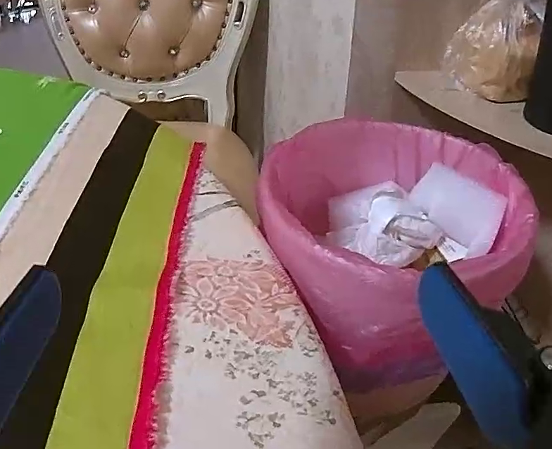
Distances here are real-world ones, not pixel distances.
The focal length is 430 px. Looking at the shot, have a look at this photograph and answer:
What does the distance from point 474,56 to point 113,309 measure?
1.497 ft

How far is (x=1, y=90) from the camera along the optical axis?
19.76 inches

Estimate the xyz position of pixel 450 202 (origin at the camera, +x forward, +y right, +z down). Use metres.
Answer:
(0.373, 0.159, -0.015)

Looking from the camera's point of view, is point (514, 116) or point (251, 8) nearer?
point (514, 116)

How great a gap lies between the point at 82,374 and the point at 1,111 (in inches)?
15.82

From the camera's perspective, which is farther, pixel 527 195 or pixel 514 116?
pixel 514 116

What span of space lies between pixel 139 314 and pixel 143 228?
0.267 feet

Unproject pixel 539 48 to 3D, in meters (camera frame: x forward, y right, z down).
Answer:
(0.378, 0.291, -0.173)

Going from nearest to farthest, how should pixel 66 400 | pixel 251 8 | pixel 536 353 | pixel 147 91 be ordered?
1. pixel 536 353
2. pixel 66 400
3. pixel 251 8
4. pixel 147 91

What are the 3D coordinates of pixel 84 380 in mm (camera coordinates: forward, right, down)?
(212, -102, 90)

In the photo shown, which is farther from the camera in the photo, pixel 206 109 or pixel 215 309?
pixel 206 109

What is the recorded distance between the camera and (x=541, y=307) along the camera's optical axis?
657 mm

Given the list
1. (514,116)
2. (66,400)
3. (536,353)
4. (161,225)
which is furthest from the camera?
(514,116)

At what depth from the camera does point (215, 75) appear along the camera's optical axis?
0.985 metres

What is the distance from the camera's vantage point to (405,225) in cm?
37.0

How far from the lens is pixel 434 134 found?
0.421m

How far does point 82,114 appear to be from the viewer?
451 millimetres

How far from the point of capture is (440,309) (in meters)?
0.103

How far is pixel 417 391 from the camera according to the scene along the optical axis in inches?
14.77

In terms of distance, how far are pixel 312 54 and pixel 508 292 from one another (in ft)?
1.673

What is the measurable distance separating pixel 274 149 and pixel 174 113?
74.4cm

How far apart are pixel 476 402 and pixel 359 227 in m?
0.325

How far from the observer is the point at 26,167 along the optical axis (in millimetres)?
361
